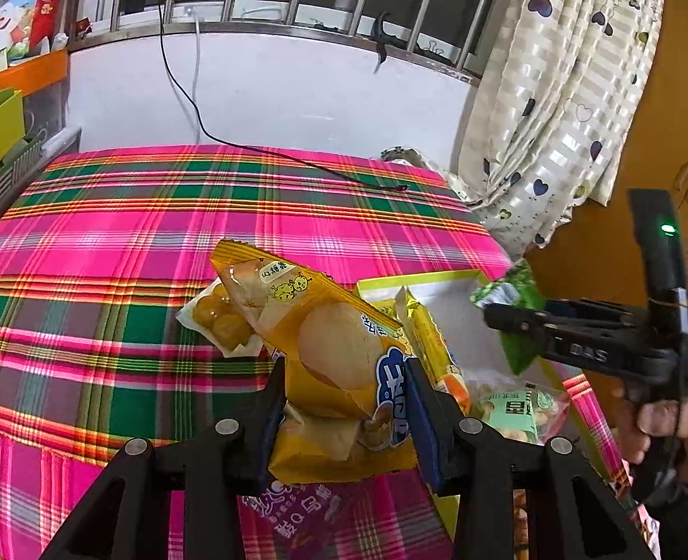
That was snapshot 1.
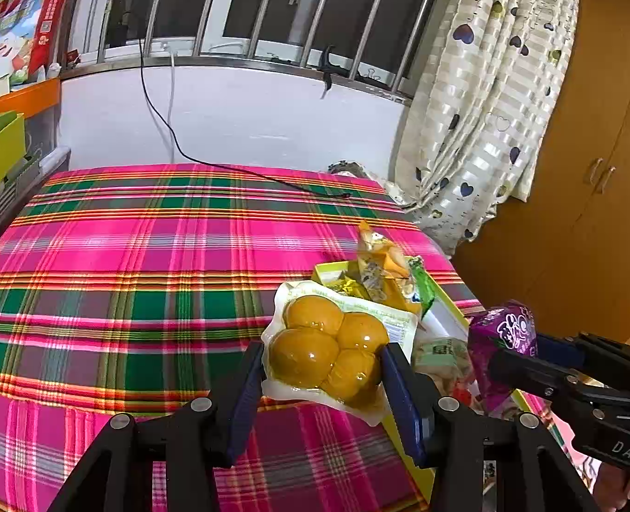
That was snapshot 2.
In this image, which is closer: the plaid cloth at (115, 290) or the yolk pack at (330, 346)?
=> The yolk pack is closer to the camera.
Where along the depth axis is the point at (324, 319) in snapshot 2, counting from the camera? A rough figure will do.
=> It's 122mm away.
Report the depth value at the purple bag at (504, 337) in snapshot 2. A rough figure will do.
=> Estimated at 122mm.
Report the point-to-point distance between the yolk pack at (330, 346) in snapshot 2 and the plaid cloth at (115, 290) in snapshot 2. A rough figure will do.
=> Roughly 260mm in a straight line.
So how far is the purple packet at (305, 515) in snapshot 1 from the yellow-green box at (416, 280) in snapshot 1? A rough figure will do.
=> Looks like 213mm.
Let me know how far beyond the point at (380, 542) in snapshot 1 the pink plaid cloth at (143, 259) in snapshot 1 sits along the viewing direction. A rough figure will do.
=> Just about 115mm.
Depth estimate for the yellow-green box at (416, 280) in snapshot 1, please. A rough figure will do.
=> I'd estimate 281mm.
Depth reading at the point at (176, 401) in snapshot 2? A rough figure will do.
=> Roughly 188mm.
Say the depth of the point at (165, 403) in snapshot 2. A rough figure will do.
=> Depth: 183mm.
